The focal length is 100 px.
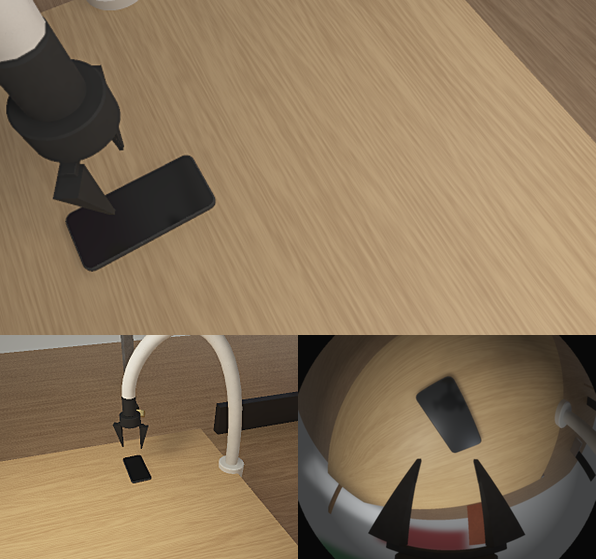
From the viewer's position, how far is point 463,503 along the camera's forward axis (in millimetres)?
478

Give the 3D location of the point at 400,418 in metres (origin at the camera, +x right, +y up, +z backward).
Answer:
(-0.098, 0.059, -0.184)

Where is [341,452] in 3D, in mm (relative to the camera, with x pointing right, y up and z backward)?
(-491, -27, -263)

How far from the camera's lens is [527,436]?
200mm

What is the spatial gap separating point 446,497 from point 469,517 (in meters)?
2.26

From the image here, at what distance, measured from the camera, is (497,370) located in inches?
4.69

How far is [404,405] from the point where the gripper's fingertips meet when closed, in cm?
13.7

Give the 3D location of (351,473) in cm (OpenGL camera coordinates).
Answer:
(-55.8, -15.1, -36.4)

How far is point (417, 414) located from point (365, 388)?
14.2cm

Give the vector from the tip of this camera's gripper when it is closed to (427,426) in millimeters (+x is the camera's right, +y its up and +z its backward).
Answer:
(-41, 57, -84)

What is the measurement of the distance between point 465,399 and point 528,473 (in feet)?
1.32

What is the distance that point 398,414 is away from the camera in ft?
0.58

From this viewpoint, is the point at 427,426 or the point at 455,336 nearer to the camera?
the point at 455,336

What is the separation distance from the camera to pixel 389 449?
0.781ft

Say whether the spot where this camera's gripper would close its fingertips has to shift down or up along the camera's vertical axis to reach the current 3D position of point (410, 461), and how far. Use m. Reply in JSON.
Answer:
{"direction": "down", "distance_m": 0.025}

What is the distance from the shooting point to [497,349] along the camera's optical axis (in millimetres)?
92

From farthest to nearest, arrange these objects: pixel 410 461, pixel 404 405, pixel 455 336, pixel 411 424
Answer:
pixel 410 461 > pixel 411 424 > pixel 404 405 > pixel 455 336

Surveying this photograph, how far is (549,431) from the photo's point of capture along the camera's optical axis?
181 mm

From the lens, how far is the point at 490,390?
145 mm

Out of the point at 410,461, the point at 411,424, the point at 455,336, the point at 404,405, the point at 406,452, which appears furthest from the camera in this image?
the point at 410,461

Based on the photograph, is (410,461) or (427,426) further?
(410,461)

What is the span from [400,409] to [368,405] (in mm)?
88

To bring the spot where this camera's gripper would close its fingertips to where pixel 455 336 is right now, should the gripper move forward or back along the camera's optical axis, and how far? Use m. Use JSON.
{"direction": "back", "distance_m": 0.026}

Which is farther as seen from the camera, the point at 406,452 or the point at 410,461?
the point at 410,461

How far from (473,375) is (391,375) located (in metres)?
0.15

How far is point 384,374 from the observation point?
122 mm

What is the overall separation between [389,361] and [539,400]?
324 mm
